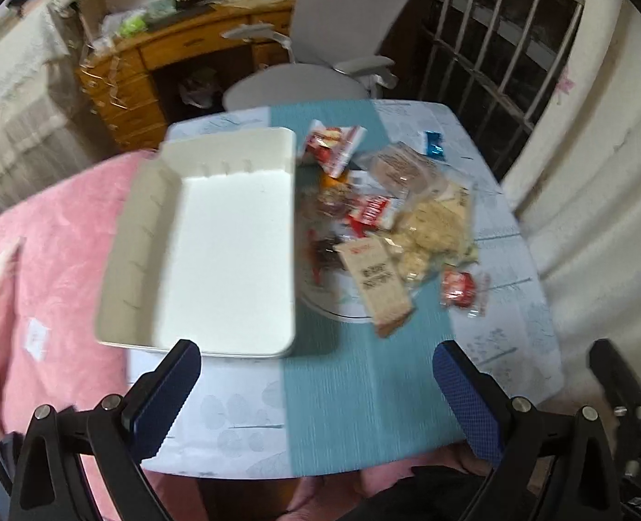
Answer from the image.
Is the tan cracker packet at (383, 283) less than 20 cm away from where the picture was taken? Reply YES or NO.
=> NO
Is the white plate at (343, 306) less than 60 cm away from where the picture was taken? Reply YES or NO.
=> YES
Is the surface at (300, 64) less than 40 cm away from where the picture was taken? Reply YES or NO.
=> NO
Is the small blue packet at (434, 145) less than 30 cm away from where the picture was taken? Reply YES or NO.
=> NO
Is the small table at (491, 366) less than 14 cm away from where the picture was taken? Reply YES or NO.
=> NO
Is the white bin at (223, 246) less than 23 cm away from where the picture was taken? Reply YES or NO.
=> NO
